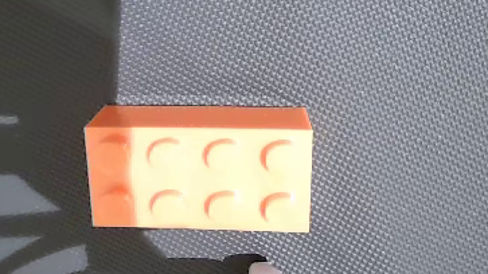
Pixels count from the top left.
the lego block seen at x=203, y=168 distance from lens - 3 inches
